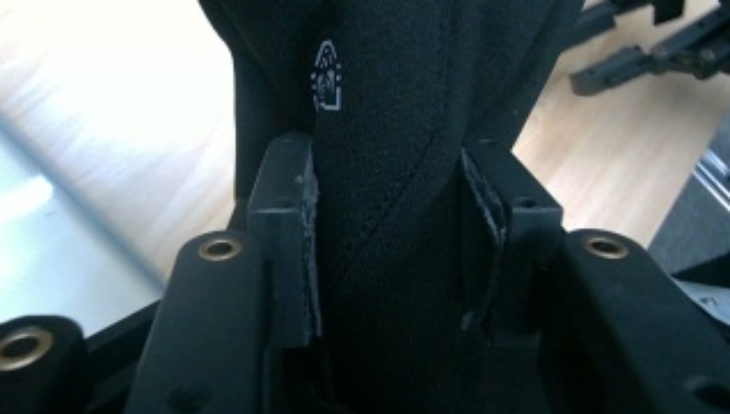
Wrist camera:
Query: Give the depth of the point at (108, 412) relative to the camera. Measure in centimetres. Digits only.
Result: 6.4
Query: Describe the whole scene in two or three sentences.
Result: A pair of black gripper jaws holds a piece of dark fabric that has a visible seam and a small white printed mark. Behind it is a pale wooden surface, with a bright, whitish area at the lower left. More black mechanical parts, apparently from another gripper, are visible at the upper right.
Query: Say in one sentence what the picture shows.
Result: A black robotic gripper is holding dark fabric with a small white mark above a light wooden surface.
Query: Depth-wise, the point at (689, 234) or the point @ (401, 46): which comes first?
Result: point @ (401, 46)
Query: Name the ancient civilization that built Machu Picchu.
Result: The Inca
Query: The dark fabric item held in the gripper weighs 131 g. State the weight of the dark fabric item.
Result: 131 g
